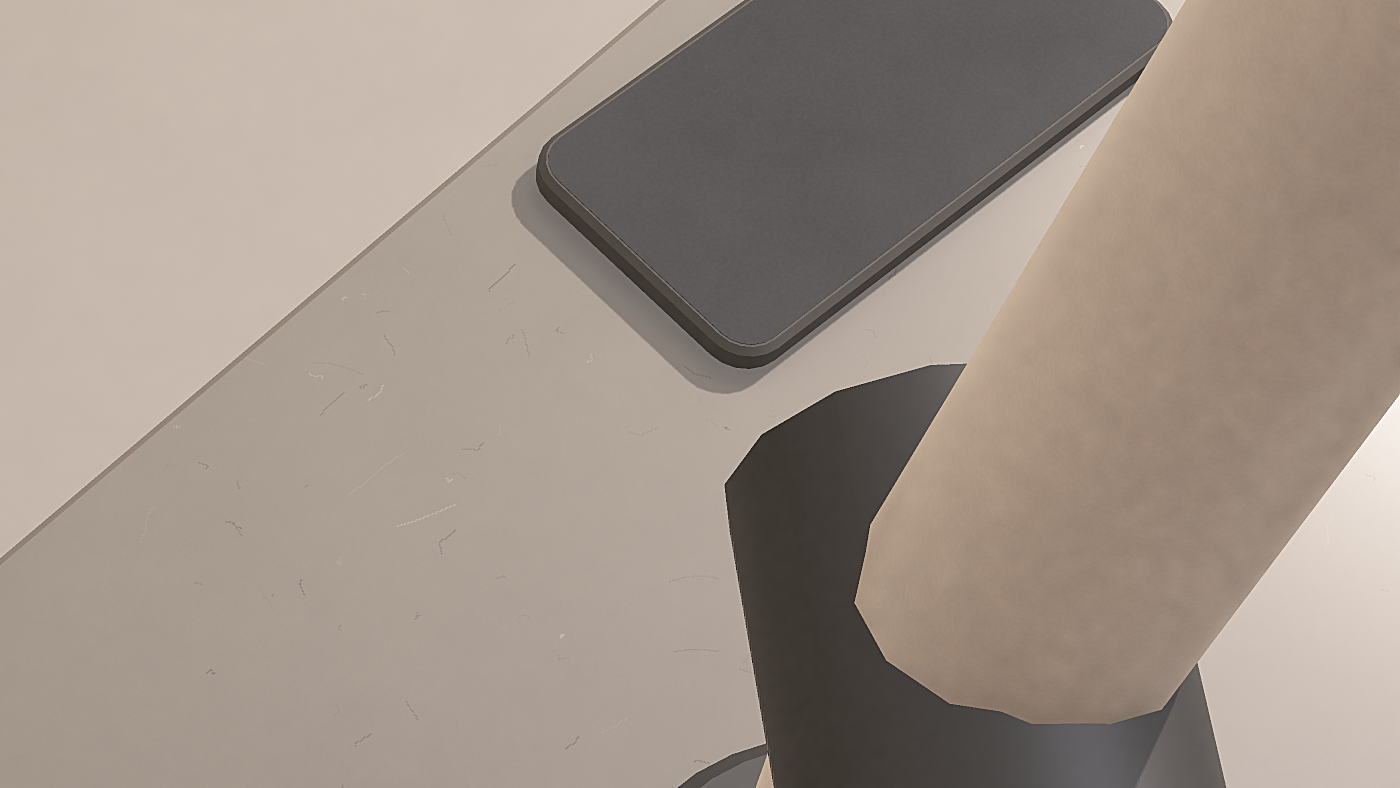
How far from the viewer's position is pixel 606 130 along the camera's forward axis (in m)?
0.972

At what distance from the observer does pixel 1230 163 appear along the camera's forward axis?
59.9 cm

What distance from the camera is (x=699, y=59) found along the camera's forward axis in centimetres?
98.6

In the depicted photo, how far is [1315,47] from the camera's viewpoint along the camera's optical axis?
0.576 meters

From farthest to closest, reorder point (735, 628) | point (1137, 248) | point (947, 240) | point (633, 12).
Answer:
point (633, 12) → point (947, 240) → point (735, 628) → point (1137, 248)

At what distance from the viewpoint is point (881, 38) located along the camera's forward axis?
3.271 ft

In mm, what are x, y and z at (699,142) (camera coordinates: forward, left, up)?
(974, 0, 56)

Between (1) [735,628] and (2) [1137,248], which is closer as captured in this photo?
(2) [1137,248]

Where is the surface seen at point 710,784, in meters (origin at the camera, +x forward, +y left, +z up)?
(0.859, -0.002, -0.076)

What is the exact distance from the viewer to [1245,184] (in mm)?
599

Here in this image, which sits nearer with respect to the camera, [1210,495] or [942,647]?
[1210,495]

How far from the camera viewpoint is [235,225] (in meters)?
1.901

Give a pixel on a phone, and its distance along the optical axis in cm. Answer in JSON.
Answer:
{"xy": [827, 147], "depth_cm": 97.8}

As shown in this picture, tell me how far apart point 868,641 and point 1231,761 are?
219mm

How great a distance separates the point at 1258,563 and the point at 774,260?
0.298 m

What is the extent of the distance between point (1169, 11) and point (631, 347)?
0.164m

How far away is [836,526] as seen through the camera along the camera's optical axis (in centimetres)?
73.3

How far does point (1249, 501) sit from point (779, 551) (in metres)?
0.112
